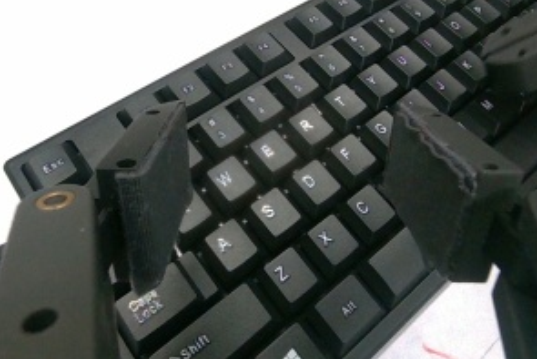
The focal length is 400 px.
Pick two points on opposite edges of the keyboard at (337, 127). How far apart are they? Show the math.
True size ≈ 13.1 cm
Opposite edges: (279, 17), (429, 298)
Apparent size = √((429 - 279)² + (298 - 17)²) = 319 px
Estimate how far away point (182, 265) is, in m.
0.126
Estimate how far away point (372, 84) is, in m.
0.163
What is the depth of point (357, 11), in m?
0.182
